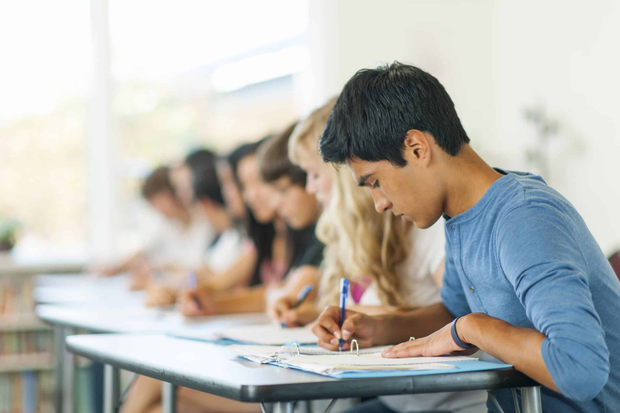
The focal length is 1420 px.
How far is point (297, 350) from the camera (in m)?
2.42
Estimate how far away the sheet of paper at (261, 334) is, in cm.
270.7
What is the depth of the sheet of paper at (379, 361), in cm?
227.3
